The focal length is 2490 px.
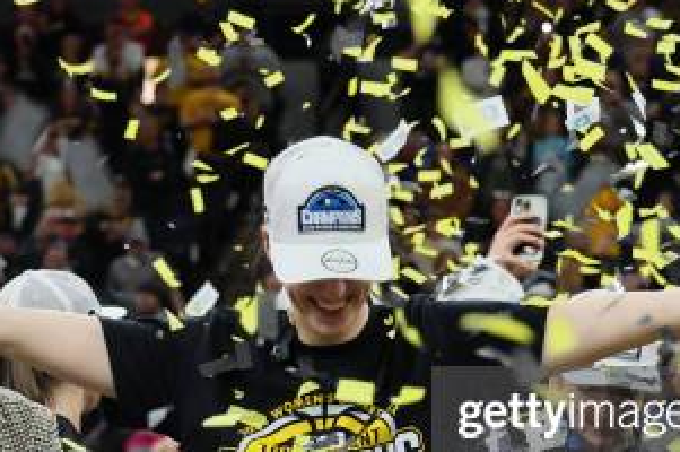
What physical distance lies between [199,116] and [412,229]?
17.4 ft

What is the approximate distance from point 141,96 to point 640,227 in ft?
20.1

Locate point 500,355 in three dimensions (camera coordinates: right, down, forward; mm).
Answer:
(311, 252, 4824)

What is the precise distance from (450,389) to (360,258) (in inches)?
12.3

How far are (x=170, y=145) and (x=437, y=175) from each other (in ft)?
14.0

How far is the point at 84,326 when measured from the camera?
492 centimetres

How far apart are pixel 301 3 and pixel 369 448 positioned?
7727 mm

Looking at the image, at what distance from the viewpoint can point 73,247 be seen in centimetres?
1359

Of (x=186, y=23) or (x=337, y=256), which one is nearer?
(x=337, y=256)

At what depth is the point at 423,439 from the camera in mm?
4846

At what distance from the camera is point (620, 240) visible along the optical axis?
9.61 meters

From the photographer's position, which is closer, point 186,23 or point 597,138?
point 597,138

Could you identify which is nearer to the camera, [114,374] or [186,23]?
[114,374]

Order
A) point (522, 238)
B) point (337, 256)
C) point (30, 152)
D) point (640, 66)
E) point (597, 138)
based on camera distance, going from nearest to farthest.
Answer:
1. point (337, 256)
2. point (522, 238)
3. point (597, 138)
4. point (640, 66)
5. point (30, 152)

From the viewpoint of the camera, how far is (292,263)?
486cm

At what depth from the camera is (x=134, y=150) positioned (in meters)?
14.7

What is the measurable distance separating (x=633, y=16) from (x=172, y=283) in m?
3.33

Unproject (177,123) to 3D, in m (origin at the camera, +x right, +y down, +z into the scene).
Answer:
(-0.97, -0.61, 14.86)

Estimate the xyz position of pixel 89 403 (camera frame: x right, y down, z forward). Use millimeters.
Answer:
(-640, 453, 6331)

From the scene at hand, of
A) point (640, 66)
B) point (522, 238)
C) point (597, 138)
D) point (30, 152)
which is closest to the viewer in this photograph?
point (522, 238)

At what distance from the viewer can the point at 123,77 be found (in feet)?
51.3

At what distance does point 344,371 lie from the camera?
4882 mm

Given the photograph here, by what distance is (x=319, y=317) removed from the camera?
4923 millimetres
